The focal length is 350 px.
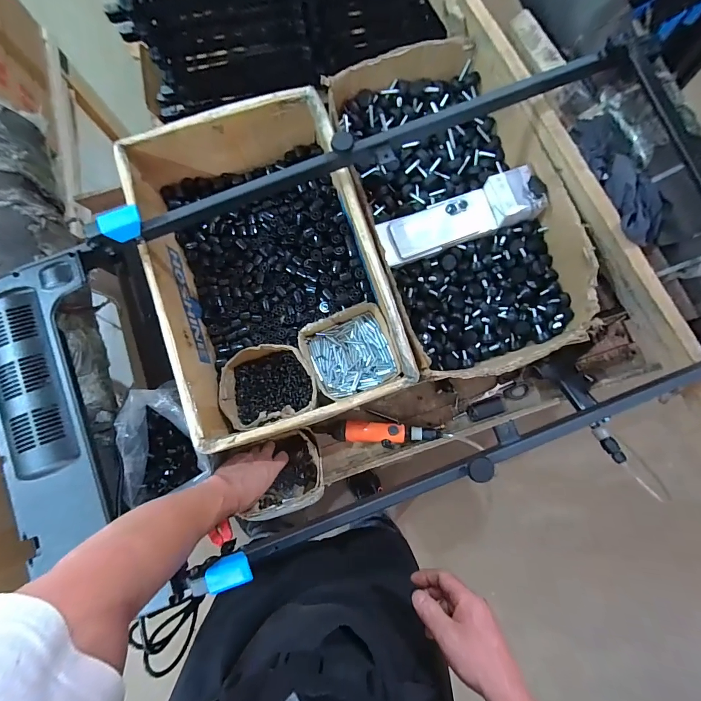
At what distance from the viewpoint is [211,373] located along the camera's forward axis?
2.062 ft

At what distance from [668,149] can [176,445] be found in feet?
3.04

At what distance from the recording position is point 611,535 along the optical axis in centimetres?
126.7

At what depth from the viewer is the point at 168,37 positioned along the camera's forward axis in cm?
122.4

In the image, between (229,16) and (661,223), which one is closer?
(661,223)

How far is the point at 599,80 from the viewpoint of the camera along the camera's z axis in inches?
23.76

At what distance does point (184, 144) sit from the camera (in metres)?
0.61

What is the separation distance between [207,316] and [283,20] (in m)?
1.32

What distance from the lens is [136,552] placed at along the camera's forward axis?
30.5cm

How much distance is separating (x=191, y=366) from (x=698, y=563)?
147.8 cm

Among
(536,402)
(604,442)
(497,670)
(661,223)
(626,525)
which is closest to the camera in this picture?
(497,670)

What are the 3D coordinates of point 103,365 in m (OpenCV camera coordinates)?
(-0.410, 0.025, 0.587)

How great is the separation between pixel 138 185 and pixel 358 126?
0.41 metres

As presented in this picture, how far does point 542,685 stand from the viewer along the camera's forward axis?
4.908ft

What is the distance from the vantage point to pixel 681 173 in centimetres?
54.5

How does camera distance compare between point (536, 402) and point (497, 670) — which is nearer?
point (497, 670)

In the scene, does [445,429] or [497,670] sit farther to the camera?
[445,429]

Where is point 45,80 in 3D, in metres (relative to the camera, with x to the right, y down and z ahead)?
(-0.662, -0.586, 0.768)

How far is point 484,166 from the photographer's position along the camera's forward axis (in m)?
0.69

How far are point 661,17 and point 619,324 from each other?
0.54 meters

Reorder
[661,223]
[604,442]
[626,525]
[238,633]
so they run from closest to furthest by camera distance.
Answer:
[238,633] → [661,223] → [604,442] → [626,525]

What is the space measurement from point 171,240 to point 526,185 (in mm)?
649

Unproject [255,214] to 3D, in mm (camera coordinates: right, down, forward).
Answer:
(-191, -274, 717)
